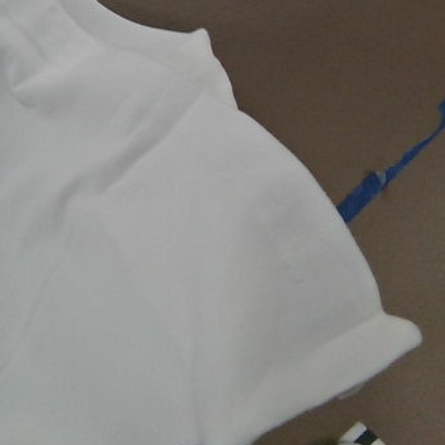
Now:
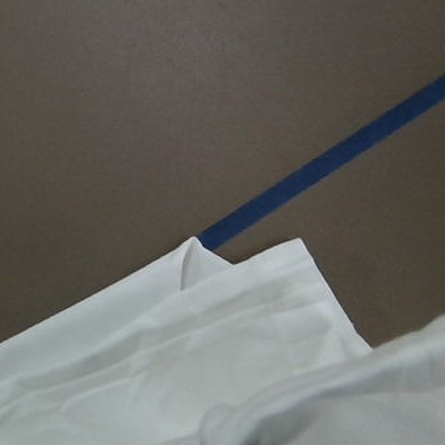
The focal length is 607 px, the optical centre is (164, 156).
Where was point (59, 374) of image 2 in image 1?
out of view
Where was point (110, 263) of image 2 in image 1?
out of view
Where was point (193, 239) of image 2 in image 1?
out of view
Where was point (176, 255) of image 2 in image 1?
out of view
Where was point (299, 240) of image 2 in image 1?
out of view
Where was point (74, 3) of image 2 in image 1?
out of view
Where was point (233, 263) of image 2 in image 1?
out of view
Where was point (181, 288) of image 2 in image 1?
out of view
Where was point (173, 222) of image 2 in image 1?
out of view
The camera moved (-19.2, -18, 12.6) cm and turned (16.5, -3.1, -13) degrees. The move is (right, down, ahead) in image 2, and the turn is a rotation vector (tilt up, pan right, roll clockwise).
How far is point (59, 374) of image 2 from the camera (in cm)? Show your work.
In image 1: out of view, so can't triangulate
Depth: about 25.8 cm
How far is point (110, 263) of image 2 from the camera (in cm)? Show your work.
In image 1: out of view, so can't triangulate
Depth: about 27.6 cm
